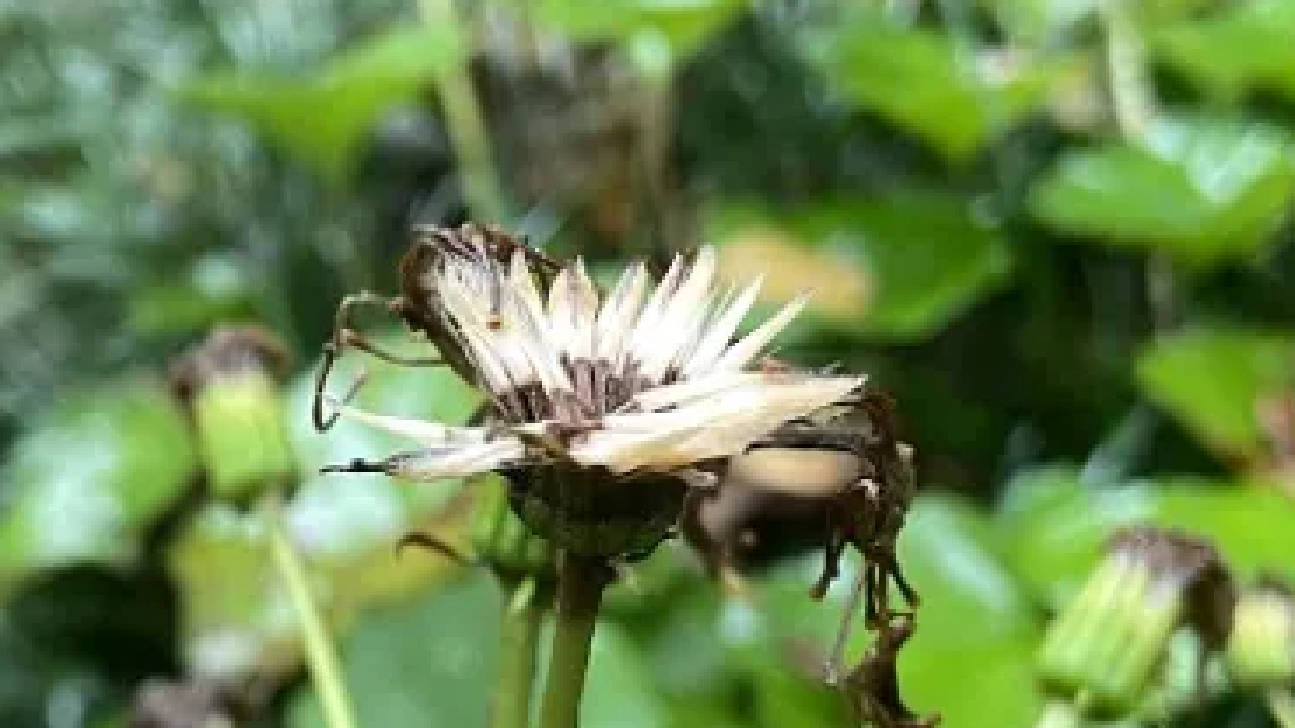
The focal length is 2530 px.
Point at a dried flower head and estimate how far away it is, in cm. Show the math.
Location: (596, 386)
Edge pixels: (337, 337), (827, 421)
Size in the image = √((827 - 337)² + (421 - 337)²) = 497 px
Actual size ≈ 3.3 cm
Distance from the camera = focal length × actual size / size in the image = 2530 × 3.3 / 497 = 16.8 cm
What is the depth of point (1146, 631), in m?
0.220
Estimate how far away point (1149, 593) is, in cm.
22.1
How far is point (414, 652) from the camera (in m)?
0.383
